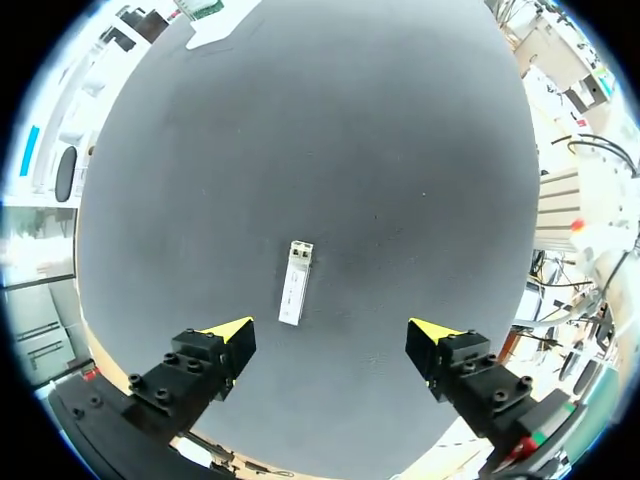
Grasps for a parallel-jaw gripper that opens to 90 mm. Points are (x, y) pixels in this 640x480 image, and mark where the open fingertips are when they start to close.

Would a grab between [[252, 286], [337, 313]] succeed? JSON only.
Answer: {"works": true}

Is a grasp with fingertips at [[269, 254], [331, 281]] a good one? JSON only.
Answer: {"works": true}

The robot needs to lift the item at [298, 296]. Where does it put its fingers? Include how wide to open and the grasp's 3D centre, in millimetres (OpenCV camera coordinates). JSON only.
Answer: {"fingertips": [[270, 277], [323, 290]], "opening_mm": 37, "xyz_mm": [-22, 26, 137]}

